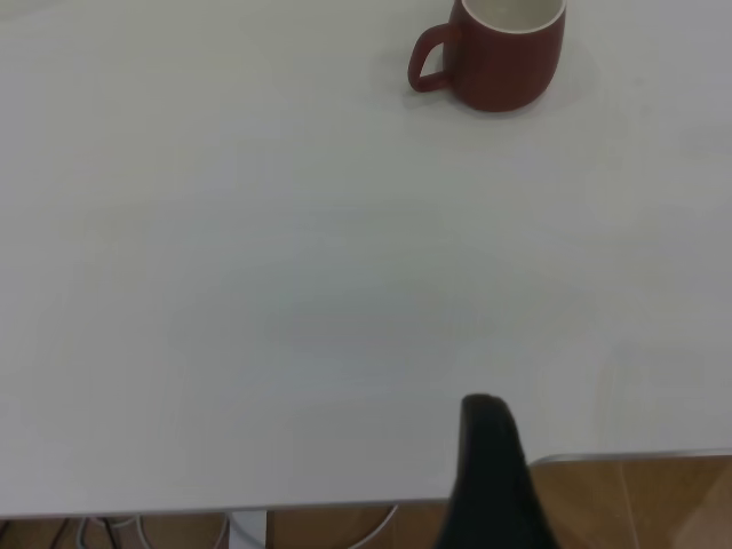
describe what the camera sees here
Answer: A mug sits near the far edge of the view on a mostly bare white tabletop, with a dark blurry gripper part at the bottom and some cables and brown floor beyond the table edge.
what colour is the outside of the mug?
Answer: The outside of the mug is dark red.
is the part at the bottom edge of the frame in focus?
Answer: No, it's blurry
Find the distance between point [84, 472] and the camera. A rough figure will do. Write numbers in words.
Answer: Four hundred forty-eight millimetres
From the camera, how far is the wooden floor at pixel [642, 504]? A rough figure will do. Write numbers in words.
Answer: One thousand one hundred forty-four millimetres
